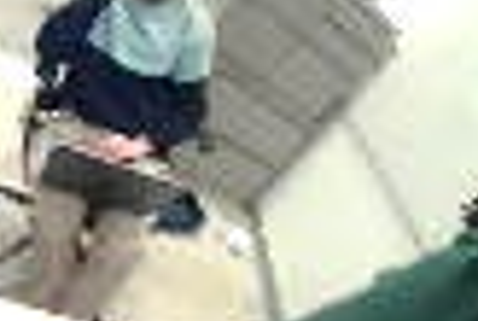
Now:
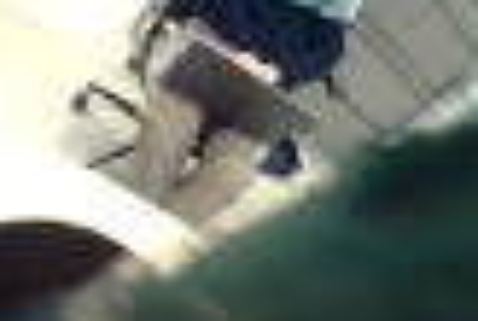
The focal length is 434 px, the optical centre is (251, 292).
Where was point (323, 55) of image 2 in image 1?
[189, 115]
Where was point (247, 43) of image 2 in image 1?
[114, 123]
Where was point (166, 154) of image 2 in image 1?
[59, 242]
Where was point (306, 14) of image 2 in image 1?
[162, 83]
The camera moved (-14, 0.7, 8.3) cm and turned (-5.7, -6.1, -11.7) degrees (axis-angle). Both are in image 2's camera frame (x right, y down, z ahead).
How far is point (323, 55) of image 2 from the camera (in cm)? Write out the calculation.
Match in image 1: (189, 115)
Lens distortion: too large to triangulate
Depth by eye ≈ 115.5 cm
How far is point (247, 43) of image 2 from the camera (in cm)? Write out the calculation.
Match in image 1: (114, 123)
Lens distortion: too large to triangulate
Depth by eye ≈ 111.2 cm
